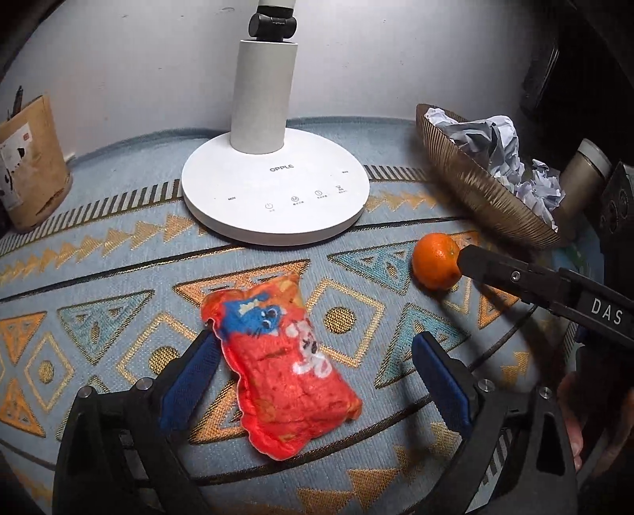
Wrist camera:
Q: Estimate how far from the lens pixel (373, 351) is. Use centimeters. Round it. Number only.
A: 13
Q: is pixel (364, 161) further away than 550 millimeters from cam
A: no
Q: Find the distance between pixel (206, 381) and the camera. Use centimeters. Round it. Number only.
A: 9
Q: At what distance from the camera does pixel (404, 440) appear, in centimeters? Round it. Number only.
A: 10
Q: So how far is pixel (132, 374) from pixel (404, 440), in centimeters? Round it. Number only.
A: 15
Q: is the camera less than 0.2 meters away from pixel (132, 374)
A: yes
